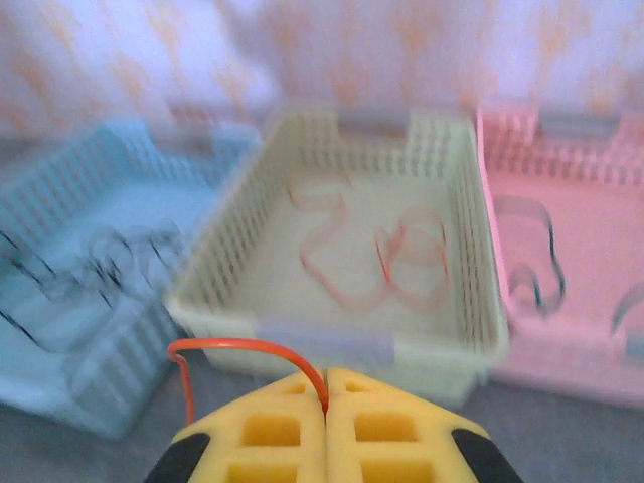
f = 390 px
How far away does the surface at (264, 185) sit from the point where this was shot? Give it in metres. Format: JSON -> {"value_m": 0.399}
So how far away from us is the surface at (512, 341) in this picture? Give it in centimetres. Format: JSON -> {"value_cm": 24.9}
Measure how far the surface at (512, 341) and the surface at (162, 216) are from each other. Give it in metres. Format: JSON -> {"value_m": 0.366}
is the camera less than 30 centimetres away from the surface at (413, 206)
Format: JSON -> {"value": false}
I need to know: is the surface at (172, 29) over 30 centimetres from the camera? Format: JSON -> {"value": true}
